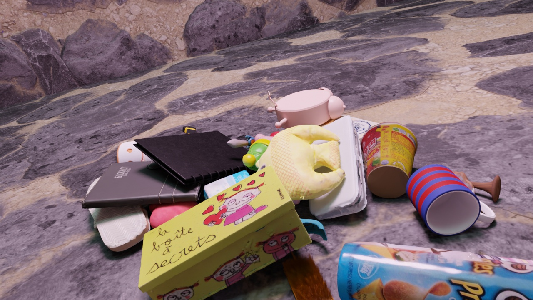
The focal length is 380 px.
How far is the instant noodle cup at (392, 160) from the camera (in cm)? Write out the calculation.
Opposite edges: (389, 122), (389, 198)
True span ≈ 13.2 cm
Span in pixels = 198 − 122 = 76 px
Depth = focal length × true span ÷ span in pixels = 380 × 13.2 ÷ 76 = 66.0 cm
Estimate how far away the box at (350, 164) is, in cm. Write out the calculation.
Opposite edges: (330, 121), (340, 216)
True span ≈ 16.9 cm
Span in pixels = √((340 − 330)² + (216 − 121)²) = 96 px
Depth = focal length × true span ÷ span in pixels = 380 × 16.9 ÷ 96 = 66.9 cm
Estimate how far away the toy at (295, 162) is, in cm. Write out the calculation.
Opposite edges: (256, 162), (340, 162)
True span ≈ 14.4 cm
Span in pixels = 340 − 256 = 84 px
Depth = focal length × true span ÷ span in pixels = 380 × 14.4 ÷ 84 = 65.1 cm
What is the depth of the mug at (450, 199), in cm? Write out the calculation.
Opposite edges: (418, 169), (467, 229)
True span ≈ 11.2 cm
Span in pixels = √((467 − 418)² + (229 − 169)²) = 77 px
Depth = focal length × true span ÷ span in pixels = 380 × 11.2 ÷ 77 = 55.3 cm
